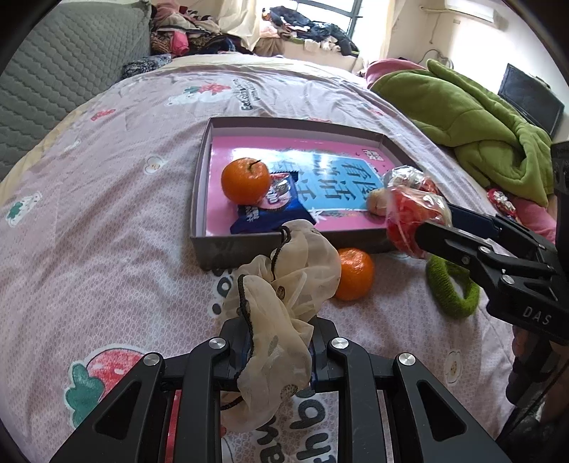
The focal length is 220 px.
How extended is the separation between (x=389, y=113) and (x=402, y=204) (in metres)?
0.60

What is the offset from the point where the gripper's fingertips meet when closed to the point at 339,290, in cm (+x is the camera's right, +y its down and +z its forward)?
(4.1, -0.3, 1.8)

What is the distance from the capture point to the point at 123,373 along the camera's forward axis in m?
0.09

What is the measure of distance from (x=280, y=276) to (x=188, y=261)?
3.52 inches

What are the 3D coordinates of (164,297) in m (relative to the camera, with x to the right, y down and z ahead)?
(-0.083, 0.038, 0.137)

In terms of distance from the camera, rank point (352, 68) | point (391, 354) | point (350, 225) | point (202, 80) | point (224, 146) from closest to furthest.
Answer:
point (391, 354) → point (350, 225) → point (224, 146) → point (202, 80) → point (352, 68)

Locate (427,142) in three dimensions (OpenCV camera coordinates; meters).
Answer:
(0.381, -0.265, 0.433)

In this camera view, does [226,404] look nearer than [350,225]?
Yes

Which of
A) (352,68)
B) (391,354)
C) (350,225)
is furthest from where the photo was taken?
(352,68)

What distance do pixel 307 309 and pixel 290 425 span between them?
0.261 feet

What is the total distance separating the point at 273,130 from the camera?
0.30 meters

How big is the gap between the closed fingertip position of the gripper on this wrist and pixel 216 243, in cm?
5.7

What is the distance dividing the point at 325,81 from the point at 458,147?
51.9 cm

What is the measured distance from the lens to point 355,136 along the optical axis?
331 millimetres

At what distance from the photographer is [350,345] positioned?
77 millimetres

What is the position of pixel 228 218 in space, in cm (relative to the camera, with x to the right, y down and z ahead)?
(-4.7, -2.3, 18.9)

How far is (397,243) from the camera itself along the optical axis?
143 mm

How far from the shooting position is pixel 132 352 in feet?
0.35

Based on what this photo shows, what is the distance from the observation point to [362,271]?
5.84 inches

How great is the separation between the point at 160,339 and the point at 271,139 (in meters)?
0.29

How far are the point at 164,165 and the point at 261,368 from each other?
0.25 metres

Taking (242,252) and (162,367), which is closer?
(162,367)

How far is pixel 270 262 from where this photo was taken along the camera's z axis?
0.371 feet

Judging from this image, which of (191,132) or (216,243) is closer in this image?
(216,243)

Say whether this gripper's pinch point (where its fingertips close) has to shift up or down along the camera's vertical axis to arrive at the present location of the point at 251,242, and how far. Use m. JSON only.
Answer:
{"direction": "up", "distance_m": 0.036}

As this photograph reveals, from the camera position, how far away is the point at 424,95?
0.50 meters

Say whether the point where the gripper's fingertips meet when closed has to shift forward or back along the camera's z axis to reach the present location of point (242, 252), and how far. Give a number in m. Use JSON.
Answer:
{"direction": "forward", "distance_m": 0.024}
